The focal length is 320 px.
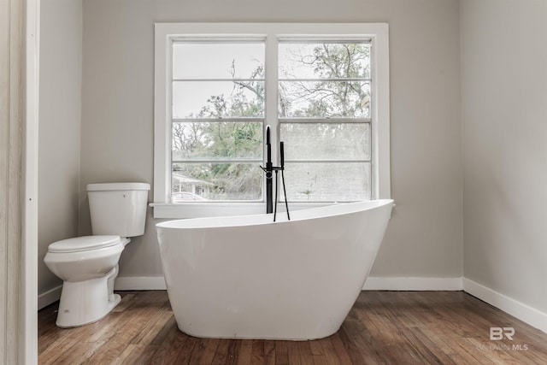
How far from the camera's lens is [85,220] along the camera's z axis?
2.47 m

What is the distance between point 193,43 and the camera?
8.53 ft

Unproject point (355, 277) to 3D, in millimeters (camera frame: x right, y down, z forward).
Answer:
(406, 472, 1602)

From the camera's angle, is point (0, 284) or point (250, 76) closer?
point (0, 284)

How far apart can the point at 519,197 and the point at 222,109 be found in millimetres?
2105

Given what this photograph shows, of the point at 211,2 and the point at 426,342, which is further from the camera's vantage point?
the point at 211,2

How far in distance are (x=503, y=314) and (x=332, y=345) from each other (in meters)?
1.20

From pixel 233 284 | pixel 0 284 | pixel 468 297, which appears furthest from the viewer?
pixel 468 297

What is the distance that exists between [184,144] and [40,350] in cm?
158

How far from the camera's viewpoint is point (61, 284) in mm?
2293

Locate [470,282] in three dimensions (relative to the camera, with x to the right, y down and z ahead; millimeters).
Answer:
(1441, 732, 2355)

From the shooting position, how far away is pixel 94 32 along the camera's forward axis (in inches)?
98.4

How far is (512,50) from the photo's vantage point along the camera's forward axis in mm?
1984

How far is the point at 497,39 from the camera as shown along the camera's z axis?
2.11m

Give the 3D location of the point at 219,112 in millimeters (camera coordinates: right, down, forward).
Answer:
(-439, -566, 2602)

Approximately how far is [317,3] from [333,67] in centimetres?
49

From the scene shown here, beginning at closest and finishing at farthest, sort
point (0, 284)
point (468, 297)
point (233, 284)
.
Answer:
point (0, 284) < point (233, 284) < point (468, 297)

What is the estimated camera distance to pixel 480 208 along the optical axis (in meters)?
2.26

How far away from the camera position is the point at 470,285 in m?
2.35

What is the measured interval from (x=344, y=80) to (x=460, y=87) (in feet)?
2.92

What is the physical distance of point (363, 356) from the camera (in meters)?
1.46

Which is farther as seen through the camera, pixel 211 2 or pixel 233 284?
pixel 211 2

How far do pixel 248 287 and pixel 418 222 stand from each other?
5.13 feet
